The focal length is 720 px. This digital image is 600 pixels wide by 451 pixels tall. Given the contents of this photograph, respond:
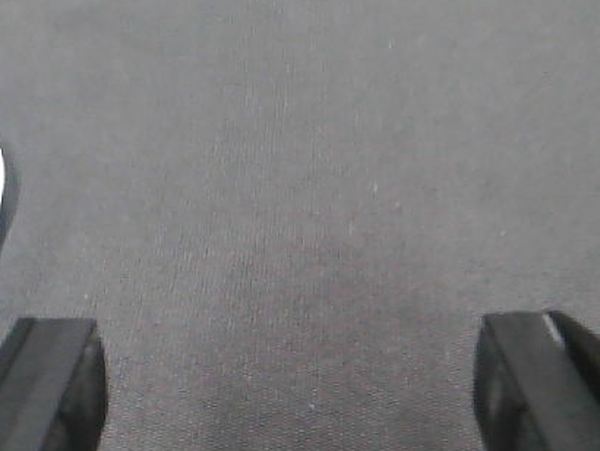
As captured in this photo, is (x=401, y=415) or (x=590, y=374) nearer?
(x=590, y=374)

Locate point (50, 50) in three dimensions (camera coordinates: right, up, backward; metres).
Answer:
(-0.170, 0.119, -0.482)

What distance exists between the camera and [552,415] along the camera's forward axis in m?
0.095

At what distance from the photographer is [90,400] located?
113 mm

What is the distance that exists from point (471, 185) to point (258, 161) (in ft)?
0.407

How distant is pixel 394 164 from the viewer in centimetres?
42.6

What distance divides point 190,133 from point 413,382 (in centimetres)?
19.8

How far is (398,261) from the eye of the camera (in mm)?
385

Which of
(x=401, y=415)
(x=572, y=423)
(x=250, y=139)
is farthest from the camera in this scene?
(x=250, y=139)

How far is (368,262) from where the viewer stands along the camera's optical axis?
384 millimetres

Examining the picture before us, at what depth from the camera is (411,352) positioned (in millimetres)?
355

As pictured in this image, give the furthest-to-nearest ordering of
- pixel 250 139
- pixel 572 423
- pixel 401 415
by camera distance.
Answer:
pixel 250 139, pixel 401 415, pixel 572 423

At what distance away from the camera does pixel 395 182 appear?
417 mm

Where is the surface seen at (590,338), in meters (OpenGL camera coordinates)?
(0.043, -0.017, -0.111)

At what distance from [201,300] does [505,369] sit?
27.5 cm

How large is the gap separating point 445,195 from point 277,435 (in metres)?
0.165

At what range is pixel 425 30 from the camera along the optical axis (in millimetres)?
502

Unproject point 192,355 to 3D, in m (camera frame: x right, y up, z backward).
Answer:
(-0.051, -0.062, -0.352)

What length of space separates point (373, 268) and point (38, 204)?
189mm

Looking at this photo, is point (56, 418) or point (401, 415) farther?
point (401, 415)

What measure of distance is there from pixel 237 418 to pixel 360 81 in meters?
0.235

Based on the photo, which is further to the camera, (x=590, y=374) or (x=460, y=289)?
(x=460, y=289)

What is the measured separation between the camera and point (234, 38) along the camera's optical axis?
49.5 centimetres
